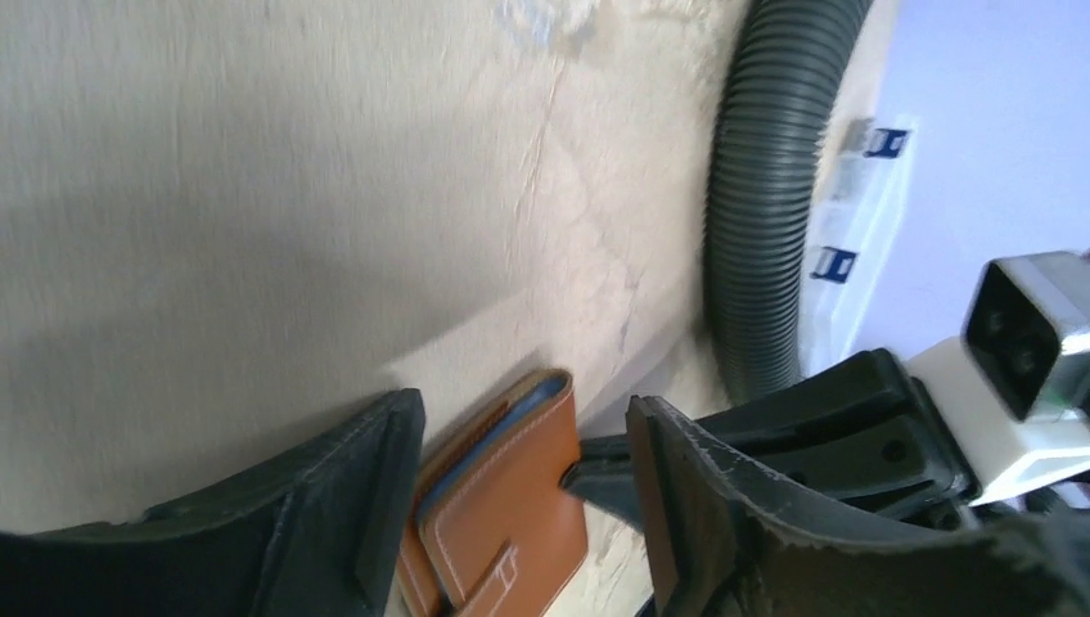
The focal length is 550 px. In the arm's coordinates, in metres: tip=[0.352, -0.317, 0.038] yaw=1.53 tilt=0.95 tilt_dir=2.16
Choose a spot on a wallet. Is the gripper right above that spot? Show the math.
Wallet: pixel (494, 539)
Where the gripper would land: (458, 374)
Gap right in the image ≈ 0.003 m
Gap up in the image ≈ -0.058 m
Image right, in the arm's axes = (cos(yaw), sin(yaw)) = (cos(1.53), sin(1.53)) = (0.041, 0.999)
Image up, in the arm's axes = (-sin(yaw), cos(yaw)) = (-0.999, 0.041)
Move = gap right · image right + gap up · image up = 0.003 · (0.041, 0.999) + (-0.058) · (-0.999, 0.041) = (0.058, 0.001) m
New position = tip + move = (0.352, -0.317) + (0.058, 0.001) = (0.410, -0.316) m
Length of the move = √(0.058² + 0.001²) = 0.058 m
Lined up (within 0.02 m)? 0.058 ≥ 0.02, so no
